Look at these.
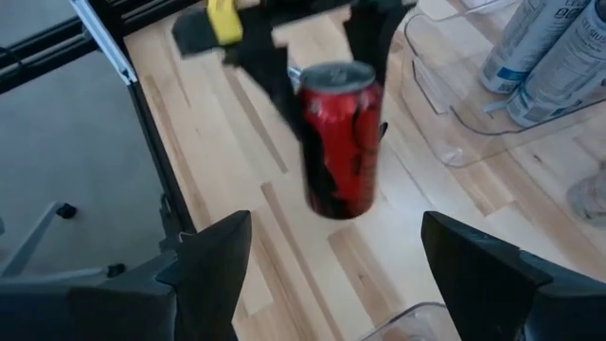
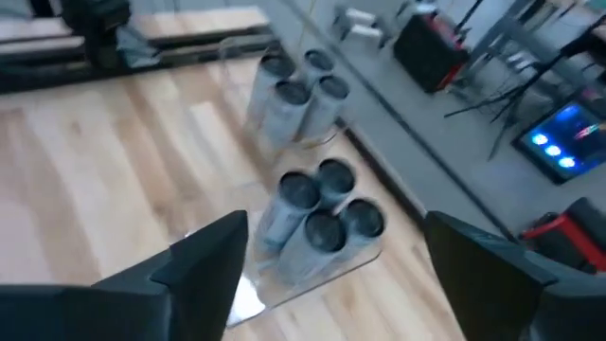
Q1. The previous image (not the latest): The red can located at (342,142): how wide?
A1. The width across the red can located at (342,142) works out to 0.06 meters.

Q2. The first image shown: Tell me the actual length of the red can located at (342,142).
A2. The longest visible dimension of the red can located at (342,142) is 0.13 meters.

